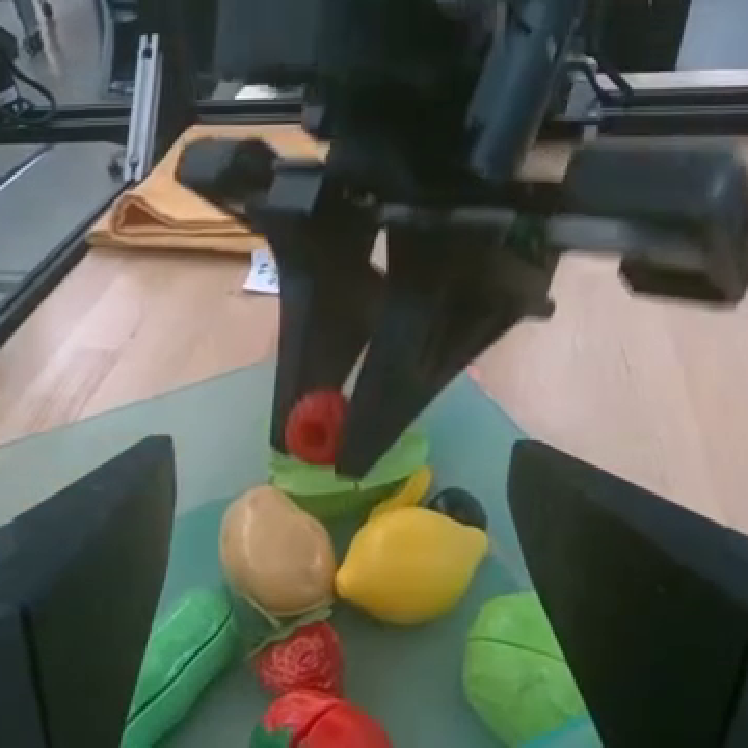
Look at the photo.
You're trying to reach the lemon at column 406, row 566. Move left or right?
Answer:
Right.
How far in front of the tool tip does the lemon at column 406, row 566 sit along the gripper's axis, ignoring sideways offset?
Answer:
0.110m.
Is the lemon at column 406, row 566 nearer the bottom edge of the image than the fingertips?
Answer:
Yes.
